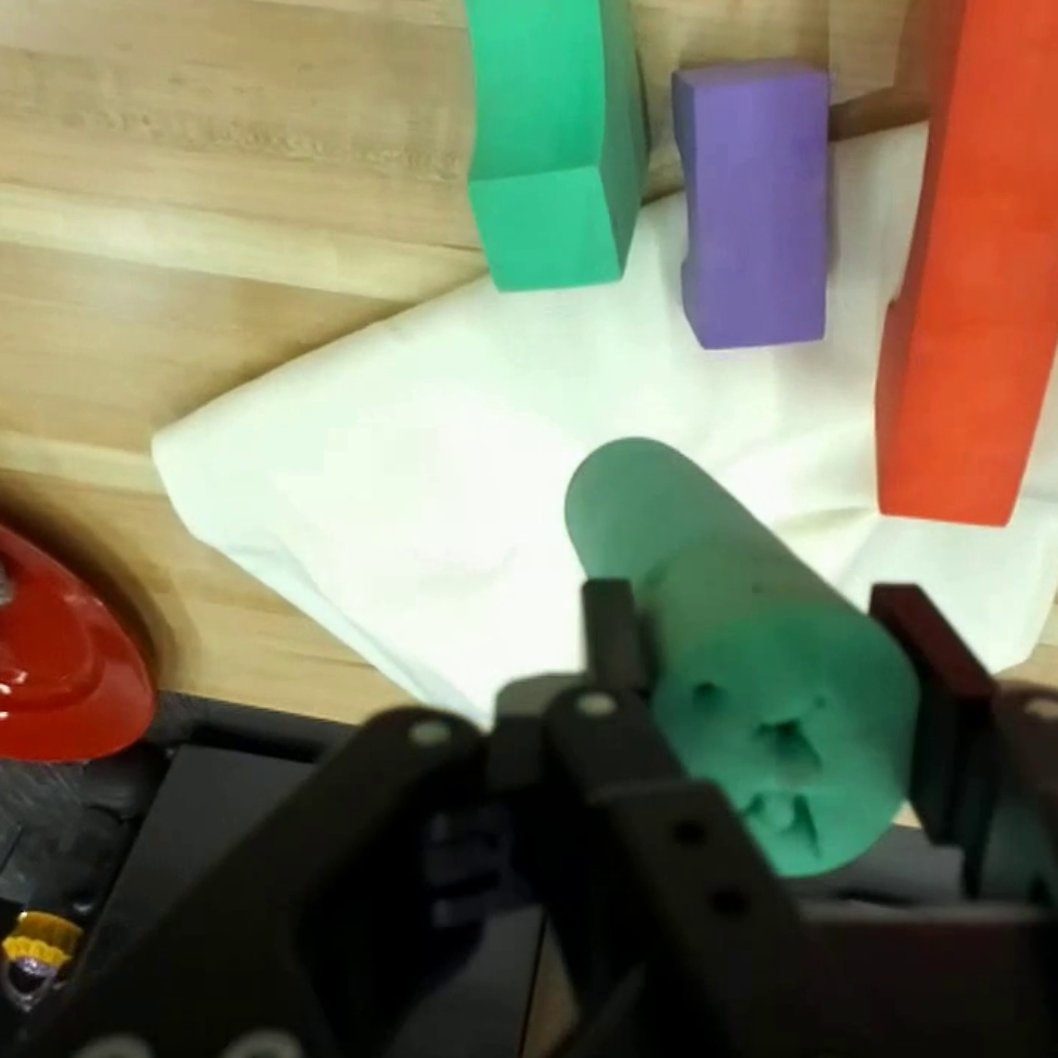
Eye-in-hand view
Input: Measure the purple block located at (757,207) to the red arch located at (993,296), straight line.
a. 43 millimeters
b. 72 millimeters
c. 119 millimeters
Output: b
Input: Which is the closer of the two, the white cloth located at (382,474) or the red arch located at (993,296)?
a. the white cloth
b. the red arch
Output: b
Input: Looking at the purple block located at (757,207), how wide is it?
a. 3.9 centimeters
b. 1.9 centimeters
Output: a
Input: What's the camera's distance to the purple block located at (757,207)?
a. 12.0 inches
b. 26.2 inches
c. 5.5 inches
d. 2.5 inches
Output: a
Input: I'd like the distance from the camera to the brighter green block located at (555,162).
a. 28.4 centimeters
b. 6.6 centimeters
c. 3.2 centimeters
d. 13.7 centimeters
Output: a
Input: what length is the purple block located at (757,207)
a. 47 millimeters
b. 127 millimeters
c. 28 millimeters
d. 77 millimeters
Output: d
